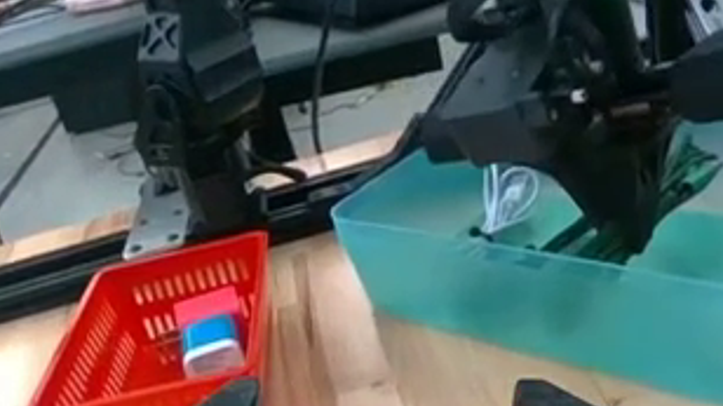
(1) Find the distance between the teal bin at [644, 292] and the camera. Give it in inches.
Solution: 12.5 in
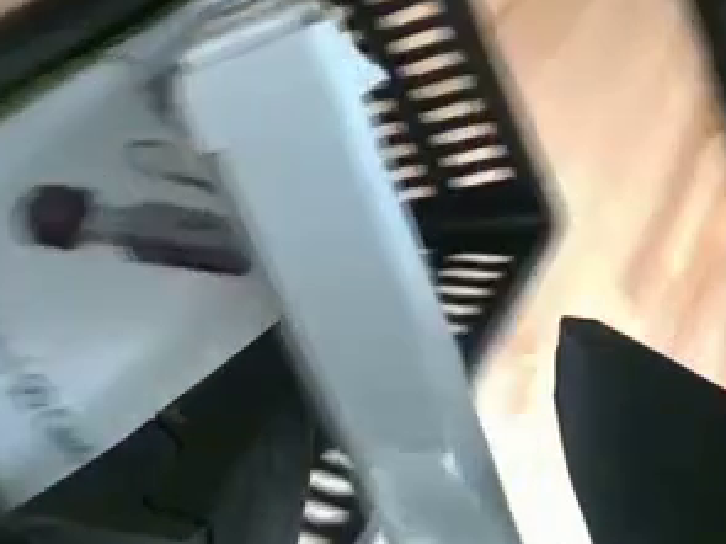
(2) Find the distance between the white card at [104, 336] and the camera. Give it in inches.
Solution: 6.0 in
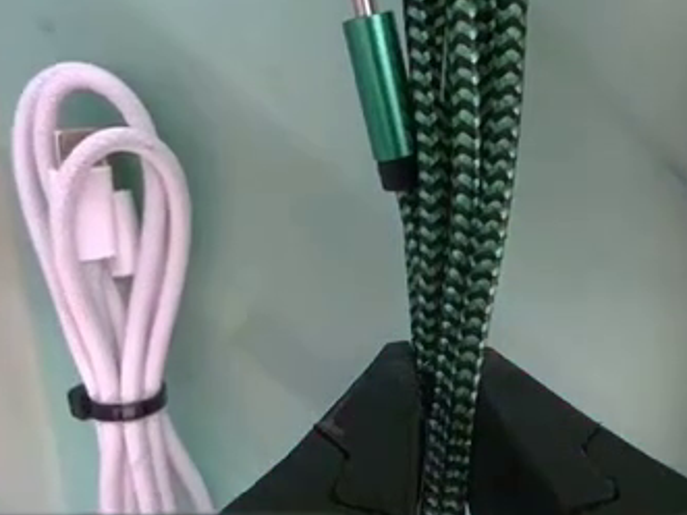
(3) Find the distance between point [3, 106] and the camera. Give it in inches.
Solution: 5.6 in
